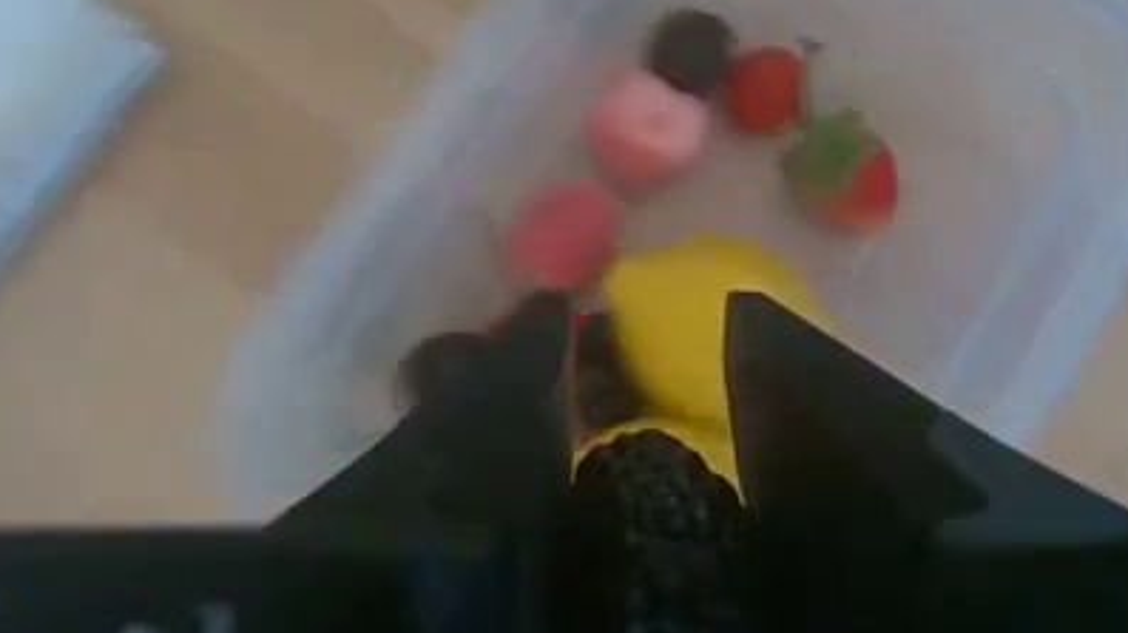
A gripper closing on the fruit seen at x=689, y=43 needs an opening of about 2cm.
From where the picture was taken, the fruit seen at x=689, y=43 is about 25cm away.
